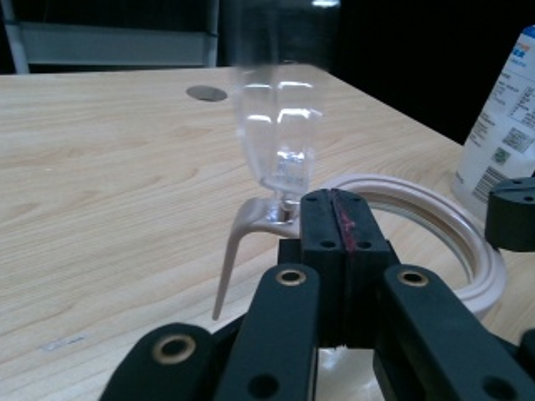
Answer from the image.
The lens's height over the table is 176 millimeters.
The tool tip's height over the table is 106 millimeters.
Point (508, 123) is 85 millimeters above the table.
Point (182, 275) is 0 millimeters above the table.
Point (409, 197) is 90 millimeters above the table.
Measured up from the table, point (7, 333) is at 0 millimeters.
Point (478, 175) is 34 millimeters above the table.
